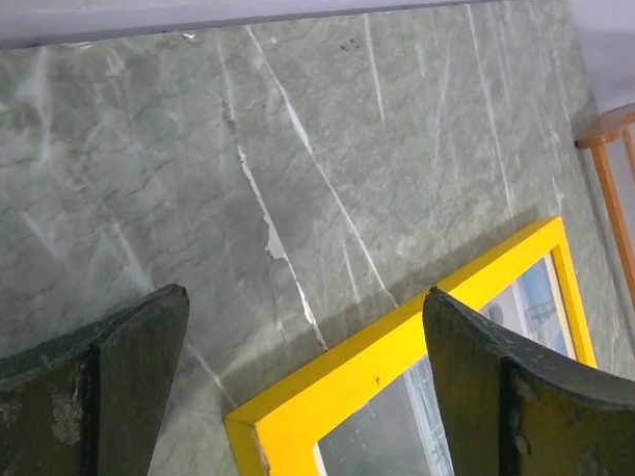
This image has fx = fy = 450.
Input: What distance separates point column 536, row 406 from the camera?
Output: 7.0 cm.
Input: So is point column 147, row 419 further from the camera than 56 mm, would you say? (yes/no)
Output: Yes.
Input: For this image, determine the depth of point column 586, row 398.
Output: 6.0 cm.
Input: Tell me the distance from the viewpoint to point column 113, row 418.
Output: 9.7 cm.
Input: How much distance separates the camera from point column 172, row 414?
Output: 14.6 cm.
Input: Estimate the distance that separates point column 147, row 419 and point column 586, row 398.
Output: 10.1 cm.
